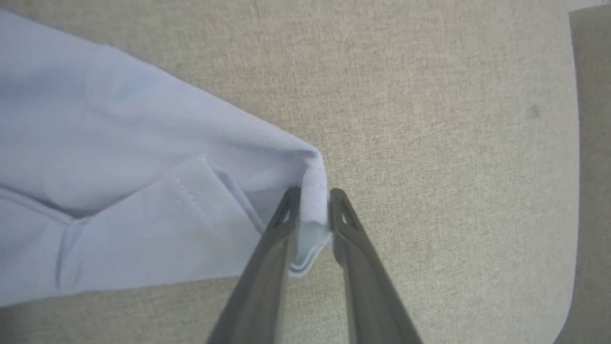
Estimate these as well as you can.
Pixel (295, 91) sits 114 mm from the camera.
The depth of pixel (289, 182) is 115 mm.
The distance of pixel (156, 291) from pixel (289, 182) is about 85 mm.
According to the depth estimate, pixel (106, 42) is 96 mm from the camera.
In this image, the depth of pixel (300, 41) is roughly 114 mm.
